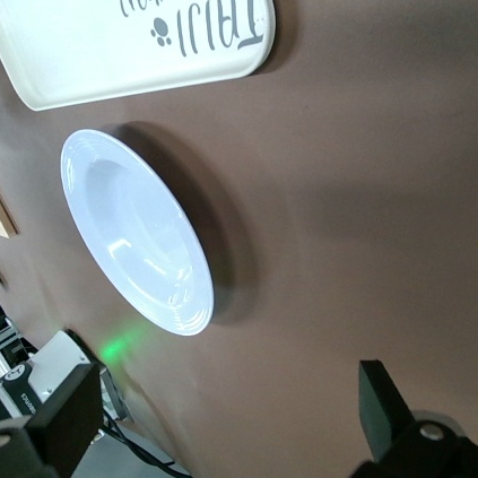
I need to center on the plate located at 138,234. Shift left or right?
left

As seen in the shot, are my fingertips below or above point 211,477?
above

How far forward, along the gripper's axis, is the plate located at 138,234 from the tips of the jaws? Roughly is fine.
29 cm

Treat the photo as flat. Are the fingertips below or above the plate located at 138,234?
below

